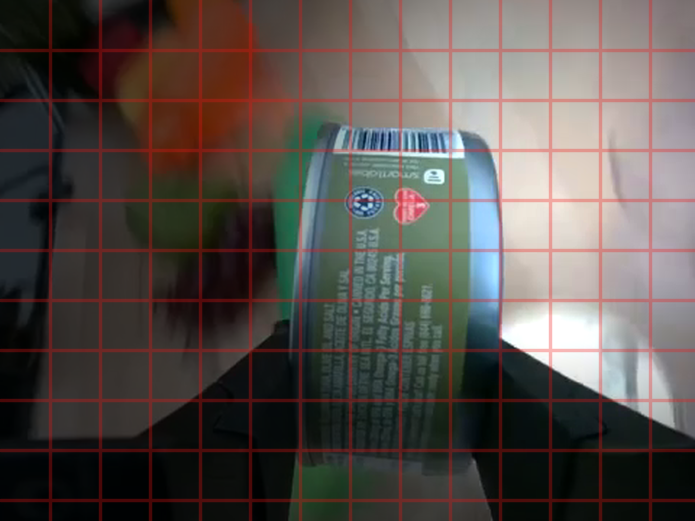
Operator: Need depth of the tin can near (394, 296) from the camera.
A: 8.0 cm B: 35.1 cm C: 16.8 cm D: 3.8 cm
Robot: A
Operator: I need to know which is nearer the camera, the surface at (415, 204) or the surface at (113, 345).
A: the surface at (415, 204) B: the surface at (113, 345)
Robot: A
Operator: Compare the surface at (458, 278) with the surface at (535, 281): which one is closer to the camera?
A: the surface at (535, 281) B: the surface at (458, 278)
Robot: B
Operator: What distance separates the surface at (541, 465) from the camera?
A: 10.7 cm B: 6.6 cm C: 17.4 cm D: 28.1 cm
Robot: B
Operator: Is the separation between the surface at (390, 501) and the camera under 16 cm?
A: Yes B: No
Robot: B
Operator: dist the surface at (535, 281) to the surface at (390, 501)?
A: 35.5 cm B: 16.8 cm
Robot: B
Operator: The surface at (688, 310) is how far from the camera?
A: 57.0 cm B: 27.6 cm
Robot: B
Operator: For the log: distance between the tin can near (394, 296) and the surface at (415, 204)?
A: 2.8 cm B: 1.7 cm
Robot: B
